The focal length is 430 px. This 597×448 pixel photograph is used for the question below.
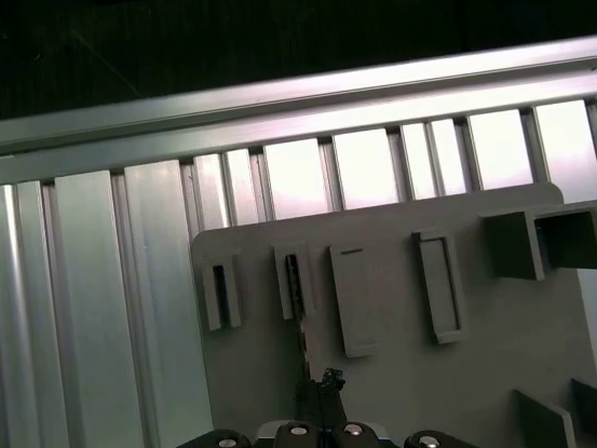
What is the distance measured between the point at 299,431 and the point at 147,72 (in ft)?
3.530

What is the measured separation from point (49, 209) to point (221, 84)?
87.0cm

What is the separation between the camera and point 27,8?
1.030 metres

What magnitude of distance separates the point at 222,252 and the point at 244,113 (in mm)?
80

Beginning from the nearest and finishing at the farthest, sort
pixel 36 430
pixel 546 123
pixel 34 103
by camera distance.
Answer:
pixel 36 430 < pixel 546 123 < pixel 34 103

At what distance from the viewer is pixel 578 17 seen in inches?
42.79

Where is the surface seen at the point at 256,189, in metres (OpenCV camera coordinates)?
(-0.024, -0.020, 0.241)

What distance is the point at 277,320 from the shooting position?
0.230m

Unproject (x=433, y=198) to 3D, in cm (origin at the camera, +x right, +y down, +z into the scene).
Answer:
(7.5, -1.4, 23.8)

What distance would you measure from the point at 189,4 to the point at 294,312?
1.051 meters

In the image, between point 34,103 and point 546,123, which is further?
point 34,103

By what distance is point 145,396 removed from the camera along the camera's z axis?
9.04 inches

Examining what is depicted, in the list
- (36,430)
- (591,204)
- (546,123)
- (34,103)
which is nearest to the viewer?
(591,204)

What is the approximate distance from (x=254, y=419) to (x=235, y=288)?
7.3 cm

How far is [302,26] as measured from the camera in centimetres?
105.4

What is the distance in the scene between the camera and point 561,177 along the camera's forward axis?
247mm

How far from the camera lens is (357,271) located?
0.225 meters

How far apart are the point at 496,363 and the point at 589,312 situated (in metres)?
0.062

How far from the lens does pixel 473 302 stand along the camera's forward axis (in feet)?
0.770

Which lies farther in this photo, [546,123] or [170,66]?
[170,66]

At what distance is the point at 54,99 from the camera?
1016 millimetres

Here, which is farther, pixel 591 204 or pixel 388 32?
pixel 388 32

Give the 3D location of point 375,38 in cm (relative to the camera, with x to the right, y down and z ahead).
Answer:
(19.2, -46.5, 106.0)
